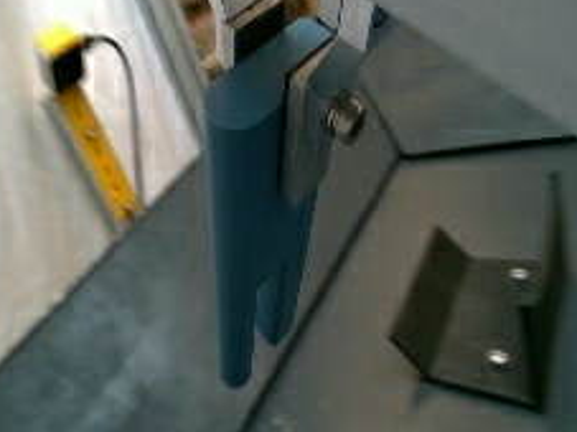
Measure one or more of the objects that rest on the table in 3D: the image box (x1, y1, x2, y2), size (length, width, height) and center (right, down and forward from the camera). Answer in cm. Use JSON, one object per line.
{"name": "black metal bracket", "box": [391, 175, 564, 409], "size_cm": [11.6, 10.4, 7.0], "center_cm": [15.5, 4.7, 33.9]}

